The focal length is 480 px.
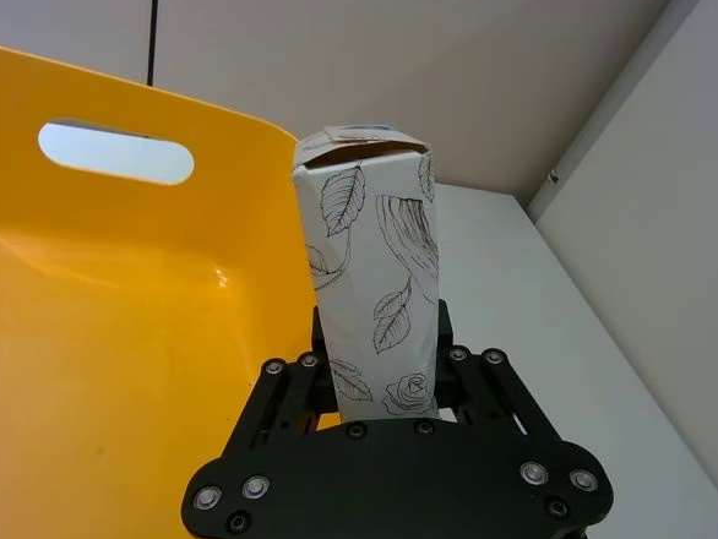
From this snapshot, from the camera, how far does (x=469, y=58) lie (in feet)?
1.52

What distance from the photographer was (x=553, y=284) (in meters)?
0.51

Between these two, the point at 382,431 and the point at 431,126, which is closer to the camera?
the point at 382,431

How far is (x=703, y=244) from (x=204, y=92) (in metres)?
0.47

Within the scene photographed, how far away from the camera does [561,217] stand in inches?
22.49

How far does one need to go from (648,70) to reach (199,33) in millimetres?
435

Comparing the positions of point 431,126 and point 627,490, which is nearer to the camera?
point 627,490

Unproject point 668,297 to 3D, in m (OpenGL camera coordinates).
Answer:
(0.297, -0.026, -0.454)

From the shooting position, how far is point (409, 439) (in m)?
0.12

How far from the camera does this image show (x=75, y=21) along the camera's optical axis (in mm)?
364

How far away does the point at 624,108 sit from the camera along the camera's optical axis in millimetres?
500

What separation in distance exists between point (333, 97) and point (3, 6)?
261mm

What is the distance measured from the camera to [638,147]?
49.5 cm

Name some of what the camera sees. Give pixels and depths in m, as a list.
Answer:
- leaf-print pack (370,256): 0.122 m

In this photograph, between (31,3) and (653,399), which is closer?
(31,3)

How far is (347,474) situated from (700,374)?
0.43 meters

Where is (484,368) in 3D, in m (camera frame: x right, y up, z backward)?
(0.040, -0.031, -0.151)

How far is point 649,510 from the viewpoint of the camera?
34.2cm
